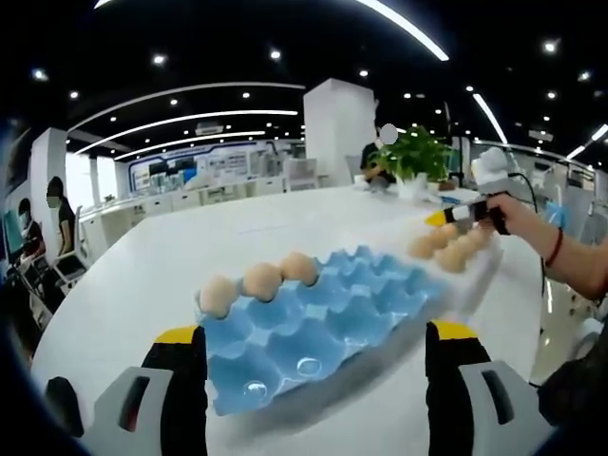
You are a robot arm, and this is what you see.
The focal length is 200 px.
Which one is farther, camera-wise: the spot at pixel <198, 338> or the spot at pixel <349, 224>?
a: the spot at pixel <349, 224>
b: the spot at pixel <198, 338>
a
Tell me whether the spot at pixel <282, 298> is closer to the camera than the spot at pixel <265, 175>.
a: Yes
b: No
a
how far away is the spot at pixel <376, 196> from the camera in this shot
a: 9 inches
b: 5 inches
c: 19 inches
d: 38 inches
d
